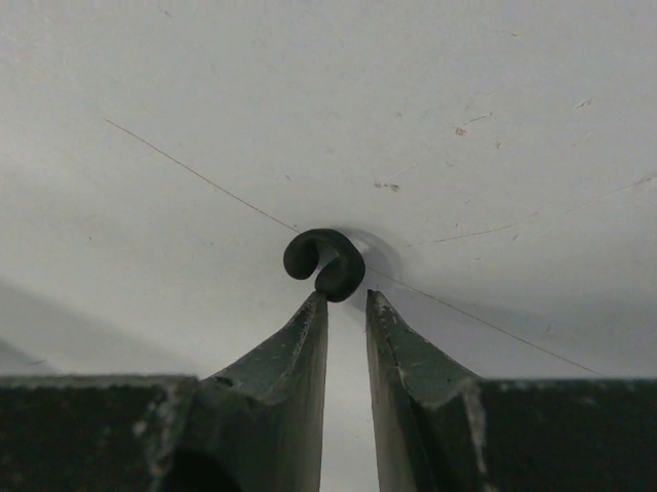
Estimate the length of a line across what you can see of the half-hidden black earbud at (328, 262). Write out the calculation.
Actual span ~ 2.7 cm
Edges: (292, 240), (360, 283)
Span in the image = sqrt((360 - 292)**2 + (283 - 240)**2) = 80 px
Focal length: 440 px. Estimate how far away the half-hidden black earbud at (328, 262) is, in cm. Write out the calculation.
Distance from the camera = focal length * actual span / span in the image = 440 * 2.7 / 80 = 14.8 cm
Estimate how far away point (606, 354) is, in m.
0.149
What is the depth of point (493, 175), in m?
0.126
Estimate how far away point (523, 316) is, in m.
0.148
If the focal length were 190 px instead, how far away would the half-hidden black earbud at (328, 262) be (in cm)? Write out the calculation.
Distance from the camera = focal length * actual span / span in the image = 190 * 2.7 / 80 = 6.4 cm
